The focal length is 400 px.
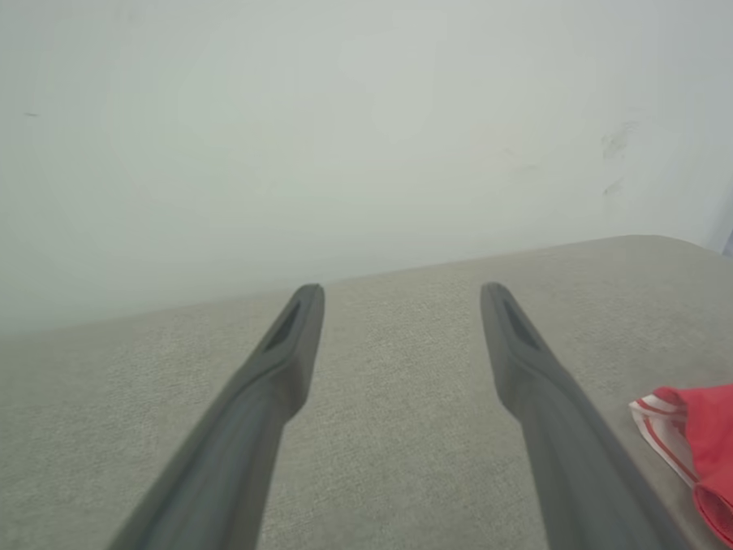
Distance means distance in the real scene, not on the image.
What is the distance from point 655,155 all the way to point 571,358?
24.86 inches

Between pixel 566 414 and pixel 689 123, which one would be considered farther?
pixel 689 123

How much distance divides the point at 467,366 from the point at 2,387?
334 mm

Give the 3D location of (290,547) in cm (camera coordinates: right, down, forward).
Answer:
(-3.6, 12.8, 19.3)

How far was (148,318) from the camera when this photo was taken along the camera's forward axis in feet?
1.278

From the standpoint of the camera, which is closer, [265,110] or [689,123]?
[265,110]

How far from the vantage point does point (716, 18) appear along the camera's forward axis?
592 millimetres

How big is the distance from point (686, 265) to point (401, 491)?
1.504 ft

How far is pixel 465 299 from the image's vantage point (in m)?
0.383

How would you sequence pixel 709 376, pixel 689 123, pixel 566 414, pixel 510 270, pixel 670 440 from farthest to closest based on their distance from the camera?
1. pixel 689 123
2. pixel 510 270
3. pixel 709 376
4. pixel 670 440
5. pixel 566 414

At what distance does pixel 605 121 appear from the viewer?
629 millimetres

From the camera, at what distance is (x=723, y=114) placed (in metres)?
0.692

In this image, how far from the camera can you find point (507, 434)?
0.241 m

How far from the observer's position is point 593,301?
1.223 ft

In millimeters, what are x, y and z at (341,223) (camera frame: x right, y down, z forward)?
(-36, -75, 577)

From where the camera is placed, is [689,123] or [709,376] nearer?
[709,376]

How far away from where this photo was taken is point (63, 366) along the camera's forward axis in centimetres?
32.4

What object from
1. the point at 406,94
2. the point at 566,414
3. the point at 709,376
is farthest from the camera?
the point at 406,94

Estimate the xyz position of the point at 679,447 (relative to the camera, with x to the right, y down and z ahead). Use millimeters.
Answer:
(195, 109, 227)

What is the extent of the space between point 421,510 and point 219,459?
0.175 metres

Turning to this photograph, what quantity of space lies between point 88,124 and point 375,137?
1.047 feet

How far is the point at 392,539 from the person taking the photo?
19.3cm

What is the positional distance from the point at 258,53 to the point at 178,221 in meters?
0.220
